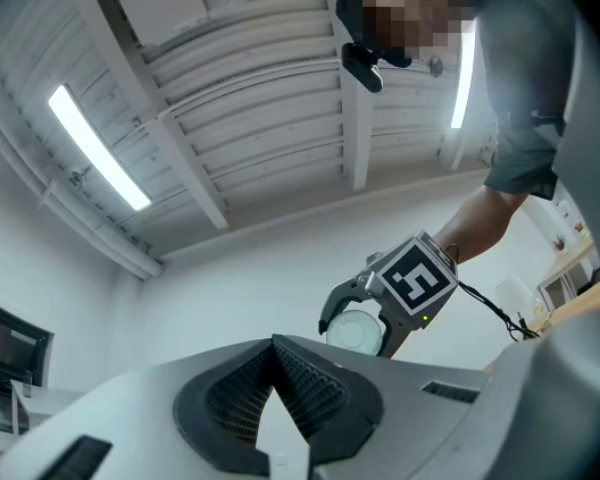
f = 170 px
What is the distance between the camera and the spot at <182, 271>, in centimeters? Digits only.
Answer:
170.8
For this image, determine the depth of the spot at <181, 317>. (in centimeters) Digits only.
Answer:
139.2
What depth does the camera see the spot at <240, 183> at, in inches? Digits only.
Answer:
65.1
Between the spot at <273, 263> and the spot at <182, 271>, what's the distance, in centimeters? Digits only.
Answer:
113.4
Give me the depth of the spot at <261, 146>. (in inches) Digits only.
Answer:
56.7
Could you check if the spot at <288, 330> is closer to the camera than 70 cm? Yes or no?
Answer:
No
